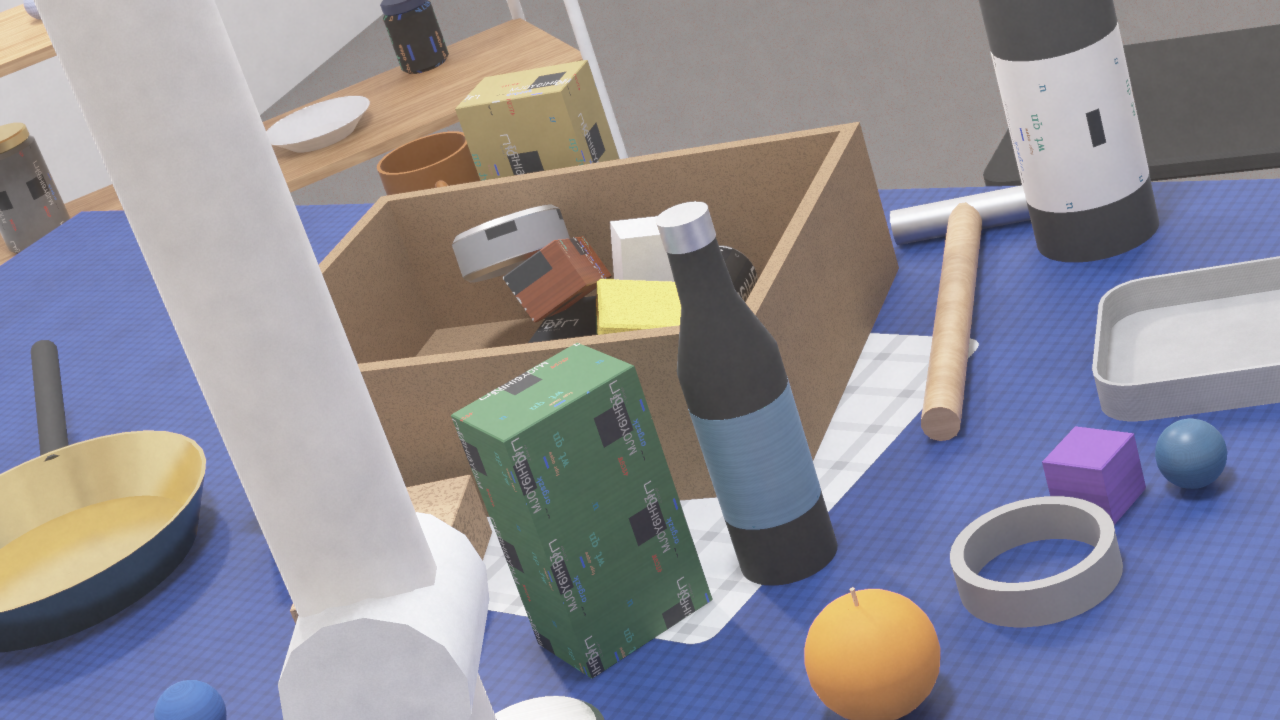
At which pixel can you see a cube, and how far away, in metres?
[1096, 469], 1.207 metres

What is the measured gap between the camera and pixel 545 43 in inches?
110.36

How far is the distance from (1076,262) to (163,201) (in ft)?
2.737

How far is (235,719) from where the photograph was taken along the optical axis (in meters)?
1.317

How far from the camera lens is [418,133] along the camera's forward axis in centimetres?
265.3

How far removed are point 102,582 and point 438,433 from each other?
0.252 meters

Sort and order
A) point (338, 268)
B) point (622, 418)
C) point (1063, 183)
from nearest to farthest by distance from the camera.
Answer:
point (622, 418)
point (1063, 183)
point (338, 268)

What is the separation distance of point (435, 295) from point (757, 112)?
299.6cm

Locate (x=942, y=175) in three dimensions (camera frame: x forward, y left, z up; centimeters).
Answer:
(406.5, -57.0, 34.7)

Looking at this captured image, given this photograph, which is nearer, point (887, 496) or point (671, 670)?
point (671, 670)

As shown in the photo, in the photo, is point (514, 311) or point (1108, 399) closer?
point (1108, 399)

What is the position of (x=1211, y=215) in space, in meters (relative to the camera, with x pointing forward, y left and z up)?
(1.528, -0.404, 0.102)

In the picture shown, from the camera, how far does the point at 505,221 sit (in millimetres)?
1574

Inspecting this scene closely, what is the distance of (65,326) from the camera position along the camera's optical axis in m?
2.024

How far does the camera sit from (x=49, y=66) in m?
5.064

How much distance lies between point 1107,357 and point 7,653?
767 millimetres

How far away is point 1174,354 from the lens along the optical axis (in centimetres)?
136.5

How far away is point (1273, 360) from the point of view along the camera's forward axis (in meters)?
1.323
